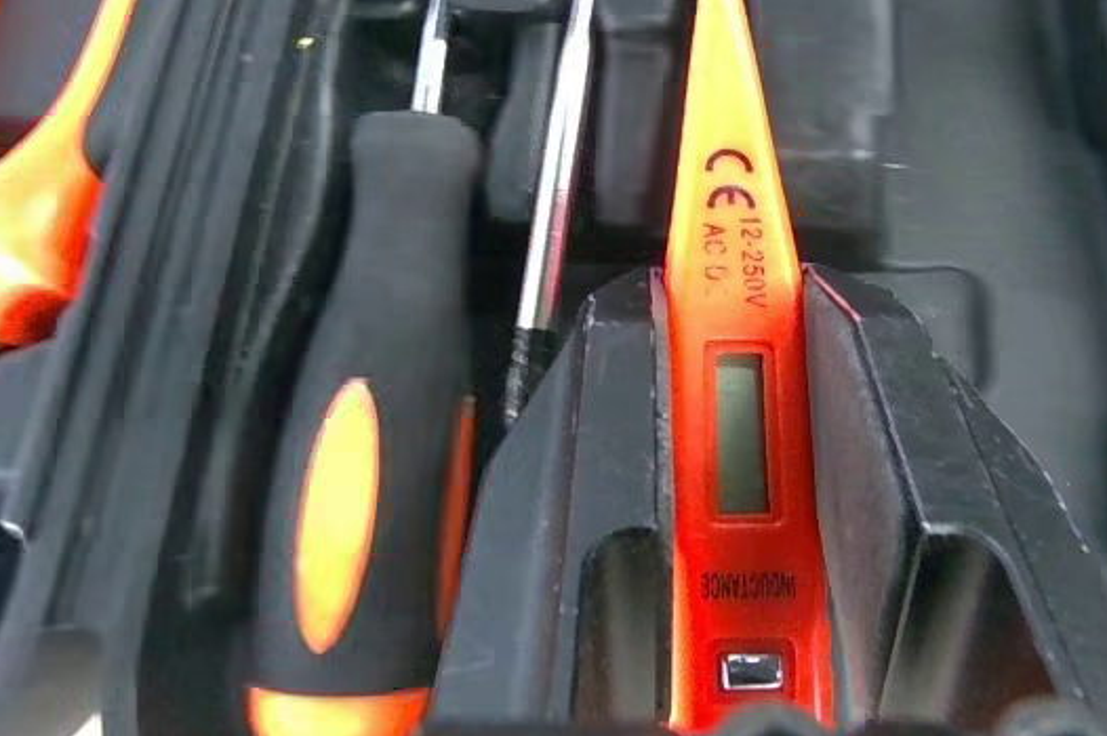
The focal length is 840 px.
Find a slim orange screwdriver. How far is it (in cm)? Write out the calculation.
Location: (731, 274)
Edge pixels: (668, 303), (803, 301)
Apparent size = sqrt((803 - 668)^2 + (303 - 301)^2) = 135 px
True size ≈ 1.5 cm
Depth = focal length * true size / apparent size = 840 * 1.5 / 135 = 9.3 cm
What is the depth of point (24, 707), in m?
0.097
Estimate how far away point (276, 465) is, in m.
0.107
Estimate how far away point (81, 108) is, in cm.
12.4
